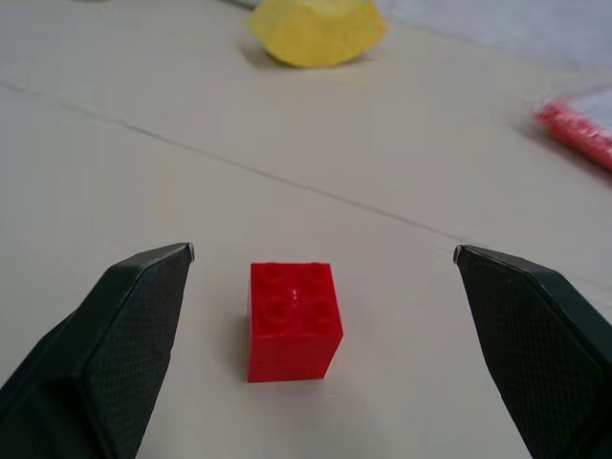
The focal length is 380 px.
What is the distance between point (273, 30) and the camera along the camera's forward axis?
0.35 m

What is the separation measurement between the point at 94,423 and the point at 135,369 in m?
0.01

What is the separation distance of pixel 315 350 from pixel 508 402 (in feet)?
0.24

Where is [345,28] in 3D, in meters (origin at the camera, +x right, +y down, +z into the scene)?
(0.044, -0.197, 0.380)

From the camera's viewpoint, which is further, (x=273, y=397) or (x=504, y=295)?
(x=273, y=397)

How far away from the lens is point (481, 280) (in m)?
0.09

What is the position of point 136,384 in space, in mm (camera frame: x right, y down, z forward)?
(-29, 29, 67)

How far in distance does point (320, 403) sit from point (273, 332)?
43mm

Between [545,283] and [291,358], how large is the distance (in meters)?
0.10

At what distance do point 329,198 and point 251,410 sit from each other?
0.14 m

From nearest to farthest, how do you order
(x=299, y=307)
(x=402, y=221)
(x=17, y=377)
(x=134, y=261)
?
(x=17, y=377) → (x=134, y=261) → (x=299, y=307) → (x=402, y=221)

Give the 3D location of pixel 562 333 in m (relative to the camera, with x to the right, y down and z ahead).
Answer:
(0.043, 0.018, 0.061)

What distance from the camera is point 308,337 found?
131 mm

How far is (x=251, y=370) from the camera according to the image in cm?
14.5

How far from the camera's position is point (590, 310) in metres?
0.06

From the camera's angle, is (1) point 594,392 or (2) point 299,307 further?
(2) point 299,307

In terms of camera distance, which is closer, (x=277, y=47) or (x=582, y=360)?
(x=582, y=360)

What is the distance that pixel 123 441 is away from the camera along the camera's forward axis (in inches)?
2.47

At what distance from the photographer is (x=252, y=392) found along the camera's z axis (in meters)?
0.15

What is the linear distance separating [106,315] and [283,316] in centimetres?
7.8

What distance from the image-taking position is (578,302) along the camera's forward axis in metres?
0.06

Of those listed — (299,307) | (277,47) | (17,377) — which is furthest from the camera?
(277,47)

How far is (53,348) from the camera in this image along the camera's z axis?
0.06m
